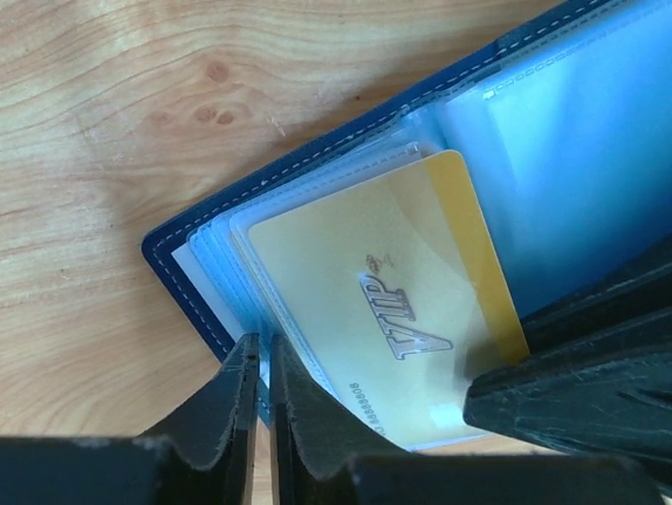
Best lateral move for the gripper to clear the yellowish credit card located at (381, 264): left.
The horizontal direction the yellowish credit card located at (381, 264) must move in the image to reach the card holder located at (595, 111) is right.
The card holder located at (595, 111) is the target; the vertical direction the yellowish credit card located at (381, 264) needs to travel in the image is up.
